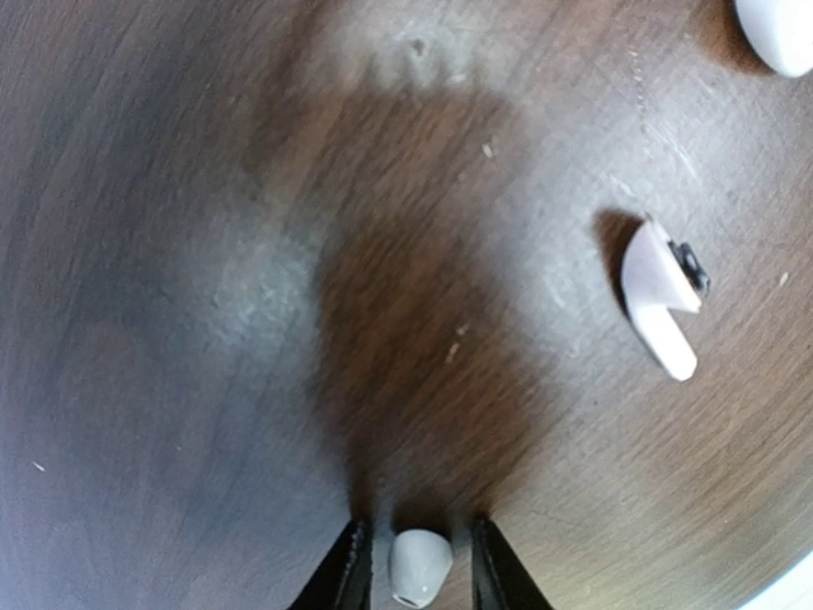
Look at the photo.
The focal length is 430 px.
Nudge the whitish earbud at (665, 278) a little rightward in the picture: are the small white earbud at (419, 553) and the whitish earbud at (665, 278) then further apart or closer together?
further apart
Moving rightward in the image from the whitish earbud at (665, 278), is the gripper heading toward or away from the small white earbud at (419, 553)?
away from
